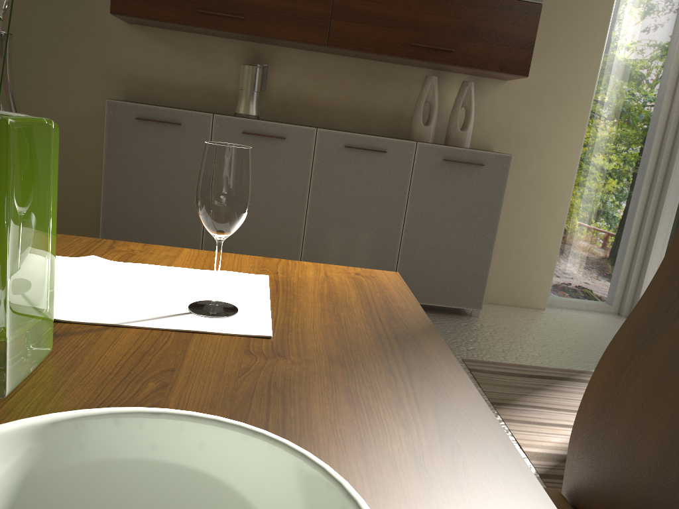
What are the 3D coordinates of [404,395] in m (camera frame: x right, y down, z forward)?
(0.07, 0.16, 0.65)

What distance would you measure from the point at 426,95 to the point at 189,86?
1413 mm

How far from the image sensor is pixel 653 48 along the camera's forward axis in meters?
3.82

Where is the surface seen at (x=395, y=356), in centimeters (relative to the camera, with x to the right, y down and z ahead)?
(7, 13, 76)

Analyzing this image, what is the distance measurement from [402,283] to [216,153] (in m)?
0.50

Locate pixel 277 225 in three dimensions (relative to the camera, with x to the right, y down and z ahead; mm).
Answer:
(-362, -168, 3430)

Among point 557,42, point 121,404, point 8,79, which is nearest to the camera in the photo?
point 121,404

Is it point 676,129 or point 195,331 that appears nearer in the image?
point 195,331

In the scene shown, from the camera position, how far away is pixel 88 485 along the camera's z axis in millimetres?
320

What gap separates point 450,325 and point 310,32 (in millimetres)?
1831

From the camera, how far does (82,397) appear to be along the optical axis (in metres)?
0.55

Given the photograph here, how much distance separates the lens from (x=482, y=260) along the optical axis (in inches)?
141

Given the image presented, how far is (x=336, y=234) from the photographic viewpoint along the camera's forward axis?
347 cm

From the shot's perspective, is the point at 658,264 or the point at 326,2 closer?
the point at 326,2

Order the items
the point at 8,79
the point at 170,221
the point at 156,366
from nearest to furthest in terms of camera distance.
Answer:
the point at 156,366 < the point at 8,79 < the point at 170,221

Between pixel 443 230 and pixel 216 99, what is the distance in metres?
1.58

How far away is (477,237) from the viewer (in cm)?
354

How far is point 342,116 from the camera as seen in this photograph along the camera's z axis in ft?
12.0

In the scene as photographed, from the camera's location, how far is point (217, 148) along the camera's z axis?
0.75 meters

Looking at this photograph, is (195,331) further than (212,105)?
No

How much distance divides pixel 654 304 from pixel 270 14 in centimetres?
273

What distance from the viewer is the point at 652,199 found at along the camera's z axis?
13.1 feet

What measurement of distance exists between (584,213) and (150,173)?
2.85m
